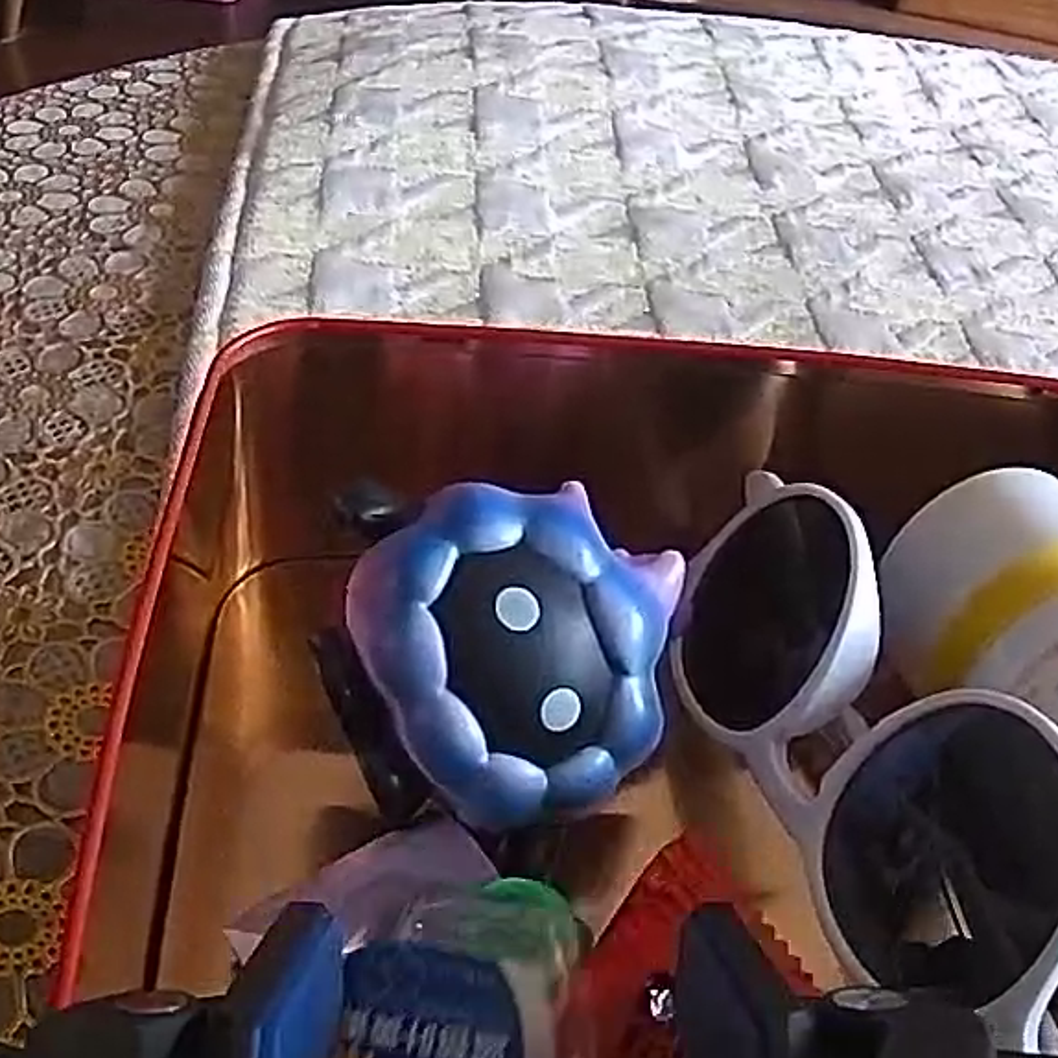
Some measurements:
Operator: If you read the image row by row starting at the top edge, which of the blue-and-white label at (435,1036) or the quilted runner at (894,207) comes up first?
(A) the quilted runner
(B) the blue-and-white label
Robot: (A)
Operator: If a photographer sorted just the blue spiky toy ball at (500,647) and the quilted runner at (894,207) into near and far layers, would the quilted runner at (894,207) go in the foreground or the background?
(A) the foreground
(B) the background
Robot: (B)
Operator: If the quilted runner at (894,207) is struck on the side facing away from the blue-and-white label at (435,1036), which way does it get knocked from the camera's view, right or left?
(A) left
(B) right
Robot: (A)
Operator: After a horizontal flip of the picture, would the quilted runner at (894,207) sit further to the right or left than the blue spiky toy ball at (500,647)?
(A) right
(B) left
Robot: (B)
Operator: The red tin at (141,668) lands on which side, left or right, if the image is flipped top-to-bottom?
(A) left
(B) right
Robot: (A)
